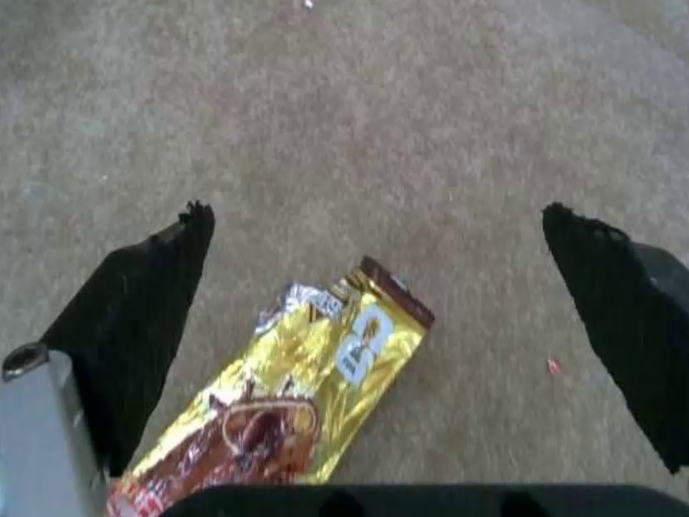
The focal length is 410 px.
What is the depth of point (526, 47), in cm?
31.7
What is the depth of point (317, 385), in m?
0.20
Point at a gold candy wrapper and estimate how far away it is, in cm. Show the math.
Location: (296, 387)
Endpoints: (221, 371), (333, 470)
Span in the image = sqrt((333 - 221)**2 + (470 - 371)**2) = 149 px
Actual span ~ 6.7 cm
Distance from the camera = focal length * actual span / span in the image = 410 * 6.7 / 149 = 18.4 cm
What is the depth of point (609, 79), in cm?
31.4
